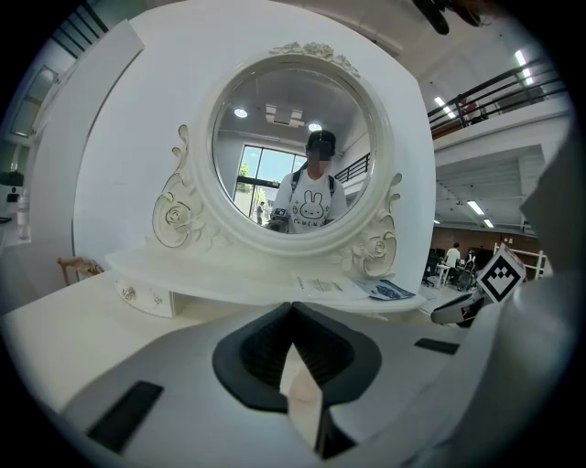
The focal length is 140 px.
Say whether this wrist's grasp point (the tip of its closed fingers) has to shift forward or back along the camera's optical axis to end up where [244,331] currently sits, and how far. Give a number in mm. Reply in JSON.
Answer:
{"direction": "back", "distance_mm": 48}

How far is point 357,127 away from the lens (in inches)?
13.55

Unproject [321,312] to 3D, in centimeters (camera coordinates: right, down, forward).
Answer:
(2.1, 5.6, 8.7)

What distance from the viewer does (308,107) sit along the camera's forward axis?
0.325 m

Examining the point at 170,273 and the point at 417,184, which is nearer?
the point at 170,273

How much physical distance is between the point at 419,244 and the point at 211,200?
68.4 centimetres

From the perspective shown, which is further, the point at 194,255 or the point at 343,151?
the point at 343,151

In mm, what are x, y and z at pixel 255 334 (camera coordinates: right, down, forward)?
(-19, 54, 62)

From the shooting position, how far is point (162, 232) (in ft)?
0.848

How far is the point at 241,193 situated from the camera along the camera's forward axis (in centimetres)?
32.3

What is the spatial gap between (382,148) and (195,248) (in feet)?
1.809

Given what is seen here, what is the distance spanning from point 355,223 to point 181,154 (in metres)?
0.446

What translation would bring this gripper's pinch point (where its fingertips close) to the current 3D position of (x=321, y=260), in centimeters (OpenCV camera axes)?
(6.5, 1.5, 21.1)

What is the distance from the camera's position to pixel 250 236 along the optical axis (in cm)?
28.5

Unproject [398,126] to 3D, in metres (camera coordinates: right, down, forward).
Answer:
(0.391, -0.382, 0.353)

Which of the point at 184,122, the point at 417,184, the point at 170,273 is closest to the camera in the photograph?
the point at 170,273

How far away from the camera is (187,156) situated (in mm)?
252

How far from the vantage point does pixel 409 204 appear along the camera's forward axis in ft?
1.243

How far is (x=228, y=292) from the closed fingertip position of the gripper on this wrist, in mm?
141

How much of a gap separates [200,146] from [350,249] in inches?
17.07

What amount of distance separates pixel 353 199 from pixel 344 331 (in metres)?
0.341

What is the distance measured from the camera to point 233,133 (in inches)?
11.92

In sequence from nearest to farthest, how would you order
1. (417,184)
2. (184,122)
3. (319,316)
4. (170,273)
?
(319,316), (170,273), (184,122), (417,184)

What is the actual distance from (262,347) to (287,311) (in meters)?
0.034

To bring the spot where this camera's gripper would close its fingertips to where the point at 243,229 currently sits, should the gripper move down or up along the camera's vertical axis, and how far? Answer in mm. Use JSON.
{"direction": "up", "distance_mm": 56}

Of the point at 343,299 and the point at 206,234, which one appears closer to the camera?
the point at 343,299

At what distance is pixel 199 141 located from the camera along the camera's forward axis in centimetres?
24.7
